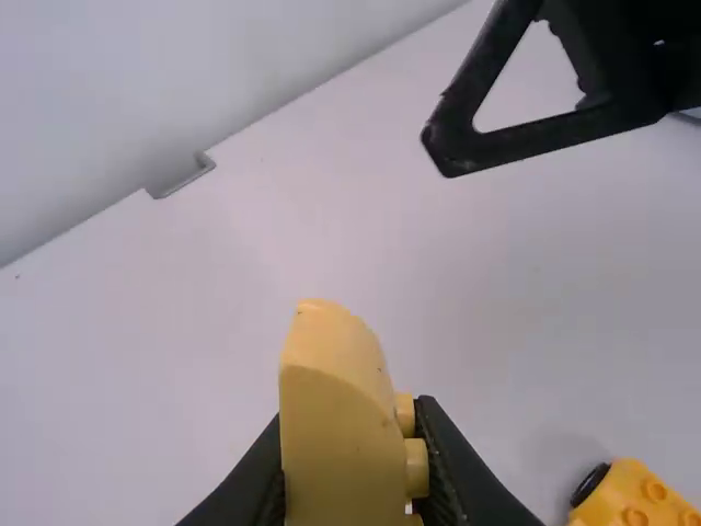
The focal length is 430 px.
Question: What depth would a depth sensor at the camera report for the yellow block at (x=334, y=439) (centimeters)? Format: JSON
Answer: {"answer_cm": 7.1}

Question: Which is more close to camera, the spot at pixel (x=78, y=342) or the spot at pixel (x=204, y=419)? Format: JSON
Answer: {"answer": "spot at pixel (x=204, y=419)"}

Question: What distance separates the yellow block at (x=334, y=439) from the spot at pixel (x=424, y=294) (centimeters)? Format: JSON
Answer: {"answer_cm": 23.1}

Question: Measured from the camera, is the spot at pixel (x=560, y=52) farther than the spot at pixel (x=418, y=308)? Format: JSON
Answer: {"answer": true}

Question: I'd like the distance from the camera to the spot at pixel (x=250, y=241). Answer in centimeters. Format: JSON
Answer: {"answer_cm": 34.3}

